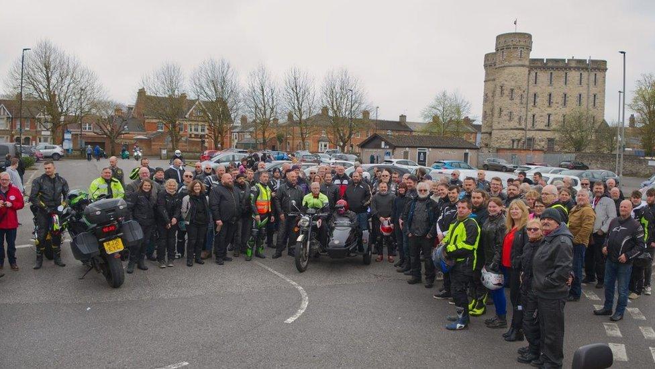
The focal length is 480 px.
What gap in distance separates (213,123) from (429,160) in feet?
76.3

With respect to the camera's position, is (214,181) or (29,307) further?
(214,181)

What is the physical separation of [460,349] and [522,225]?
5.53 ft

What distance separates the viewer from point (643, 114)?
51281mm

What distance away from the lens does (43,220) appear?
8.63 m

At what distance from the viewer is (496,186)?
8672mm

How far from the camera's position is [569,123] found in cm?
6375

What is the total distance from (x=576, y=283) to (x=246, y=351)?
5406 millimetres

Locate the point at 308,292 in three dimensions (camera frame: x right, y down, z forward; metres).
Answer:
(-0.30, 1.71, 7.63)

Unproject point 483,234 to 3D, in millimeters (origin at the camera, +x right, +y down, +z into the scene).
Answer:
(2101, 678, 6480)

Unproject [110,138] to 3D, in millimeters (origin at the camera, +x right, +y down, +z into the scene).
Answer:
(-29468, -6285, 65312)

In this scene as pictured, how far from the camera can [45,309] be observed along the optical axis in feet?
21.7

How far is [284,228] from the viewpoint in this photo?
10273 millimetres

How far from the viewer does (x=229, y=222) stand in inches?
372

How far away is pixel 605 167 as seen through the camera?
54781mm

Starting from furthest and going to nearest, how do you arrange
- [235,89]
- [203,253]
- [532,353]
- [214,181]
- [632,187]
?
[235,89]
[632,187]
[214,181]
[203,253]
[532,353]

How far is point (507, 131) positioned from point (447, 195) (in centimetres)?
7370

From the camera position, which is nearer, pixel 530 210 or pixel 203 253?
pixel 530 210

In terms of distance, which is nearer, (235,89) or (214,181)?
(214,181)

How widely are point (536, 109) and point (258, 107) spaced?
47.2m

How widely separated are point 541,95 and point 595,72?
31.0 feet

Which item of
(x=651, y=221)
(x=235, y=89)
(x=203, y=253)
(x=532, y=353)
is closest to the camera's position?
(x=532, y=353)

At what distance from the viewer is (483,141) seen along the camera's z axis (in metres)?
79.8
